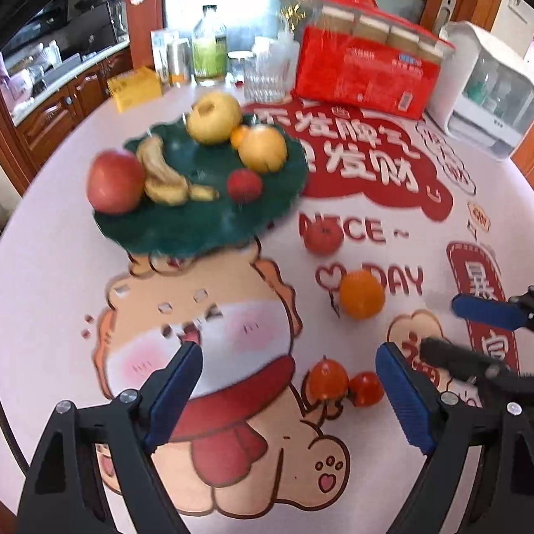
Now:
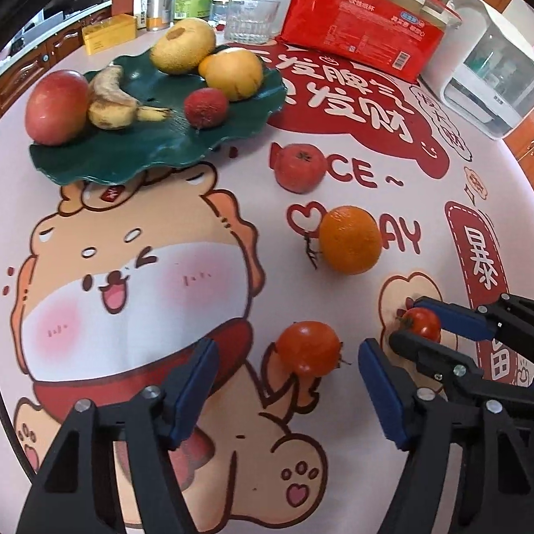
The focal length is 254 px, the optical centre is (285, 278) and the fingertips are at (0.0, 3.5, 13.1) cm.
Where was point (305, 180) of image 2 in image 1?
[327, 249]
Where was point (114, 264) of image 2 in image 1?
[188, 317]
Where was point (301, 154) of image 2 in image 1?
[324, 230]
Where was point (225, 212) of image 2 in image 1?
[270, 276]
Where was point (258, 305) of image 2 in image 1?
[298, 345]
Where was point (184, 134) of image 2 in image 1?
[230, 210]
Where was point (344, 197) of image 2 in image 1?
[359, 256]
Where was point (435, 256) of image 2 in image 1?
[436, 295]
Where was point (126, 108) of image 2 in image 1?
[180, 189]
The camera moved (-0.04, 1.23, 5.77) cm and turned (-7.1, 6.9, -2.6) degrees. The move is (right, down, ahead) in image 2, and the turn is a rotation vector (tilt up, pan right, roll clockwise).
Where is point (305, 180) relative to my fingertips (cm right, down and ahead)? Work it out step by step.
In image 1: (327, 249)
Lens distortion: too large to triangulate
Depth by eye ≈ 15.3 cm
Right of the camera ≈ 1.3 cm
Down from the camera ≈ -6.2 cm
Offset = (right, down, depth) − fingertips = (1.3, -6.2, 15.3) − (0.0, 3.5, 13.1) = (1.3, -9.7, 2.2) cm
Between the fingers? no
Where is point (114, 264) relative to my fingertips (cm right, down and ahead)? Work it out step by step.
In image 1: (188, 317)
Lens distortion: too large to triangulate
Depth by eye ≈ 12.5 cm
Right of the camera ≈ -10.0 cm
Down from the camera ≈ -0.8 cm
Offset = (right, down, depth) − fingertips = (-10.0, -0.8, 12.5) − (0.0, 3.5, 13.1) = (-10.0, -4.3, -0.6) cm
Between the fingers? no
